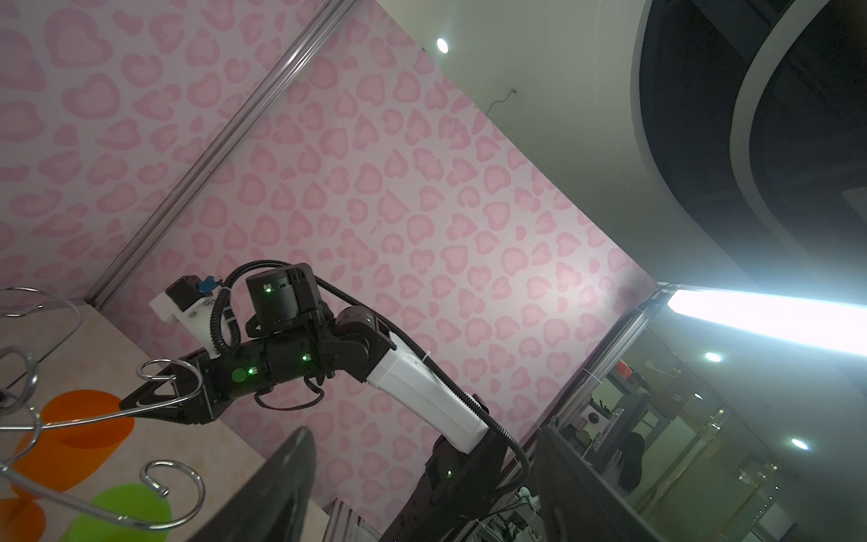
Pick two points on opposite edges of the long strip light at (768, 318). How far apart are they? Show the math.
Real size ~ 6.8 cm
Edge pixels: (766, 335), (773, 295)
Apparent size = sqrt((773 - 766)**2 + (335 - 295)**2) = 41 px
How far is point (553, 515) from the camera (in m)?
0.081
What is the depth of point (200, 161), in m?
0.699
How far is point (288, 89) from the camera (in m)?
0.732
